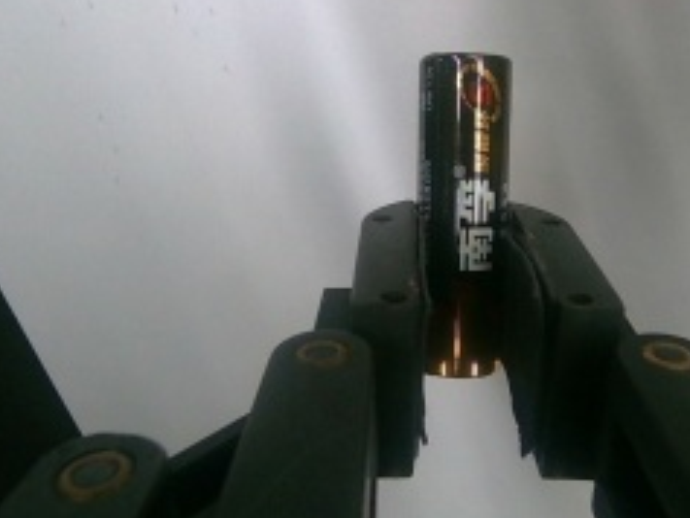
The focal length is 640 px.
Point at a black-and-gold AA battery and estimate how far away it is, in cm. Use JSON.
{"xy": [464, 77], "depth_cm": 9.7}
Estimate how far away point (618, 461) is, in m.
0.073
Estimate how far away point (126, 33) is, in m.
0.147
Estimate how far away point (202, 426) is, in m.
0.164
